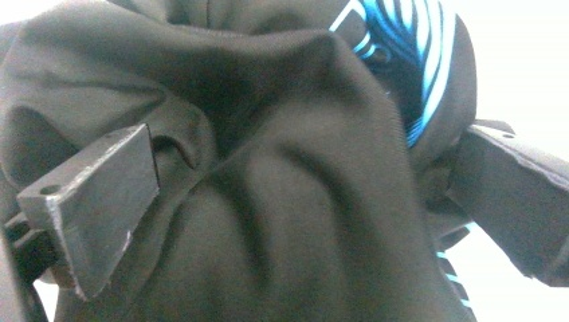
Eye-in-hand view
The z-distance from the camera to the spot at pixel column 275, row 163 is 3 inches.
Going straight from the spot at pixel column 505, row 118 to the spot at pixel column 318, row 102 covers 6 inches.
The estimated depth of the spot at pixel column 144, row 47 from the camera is 3 inches.
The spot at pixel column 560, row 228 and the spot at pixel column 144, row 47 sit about 4 inches from each other.
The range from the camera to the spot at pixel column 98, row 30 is 3 inches.
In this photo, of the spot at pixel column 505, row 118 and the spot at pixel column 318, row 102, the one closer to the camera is the spot at pixel column 318, row 102.
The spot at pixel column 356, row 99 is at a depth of 3 inches.
